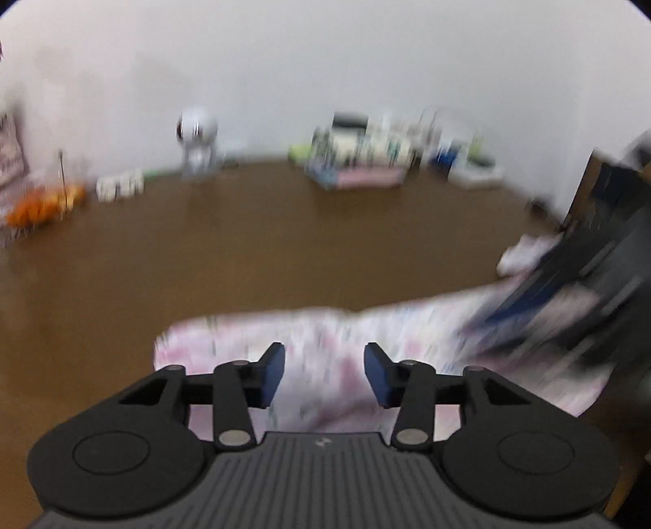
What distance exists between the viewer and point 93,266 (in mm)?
302

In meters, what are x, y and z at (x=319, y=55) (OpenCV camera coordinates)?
(-0.010, -0.478, 0.539)

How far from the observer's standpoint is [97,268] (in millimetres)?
300

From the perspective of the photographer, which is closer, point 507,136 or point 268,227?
point 268,227

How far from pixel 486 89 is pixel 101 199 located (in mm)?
1012

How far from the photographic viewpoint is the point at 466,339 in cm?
25.0

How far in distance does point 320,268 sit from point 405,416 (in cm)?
26.2

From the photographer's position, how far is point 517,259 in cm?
35.9

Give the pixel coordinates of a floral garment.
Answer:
(326, 346)

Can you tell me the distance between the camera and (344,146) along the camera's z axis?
0.466 metres

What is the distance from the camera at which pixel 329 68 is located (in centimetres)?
56.5

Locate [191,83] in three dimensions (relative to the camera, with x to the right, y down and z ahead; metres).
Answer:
(-0.274, -0.396, 0.494)

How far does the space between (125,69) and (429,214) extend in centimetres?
66.2

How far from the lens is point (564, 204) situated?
3.609 feet

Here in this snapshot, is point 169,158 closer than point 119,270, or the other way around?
point 119,270

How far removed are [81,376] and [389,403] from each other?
0.250 meters

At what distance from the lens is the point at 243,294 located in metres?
0.288

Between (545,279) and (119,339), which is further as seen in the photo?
(119,339)
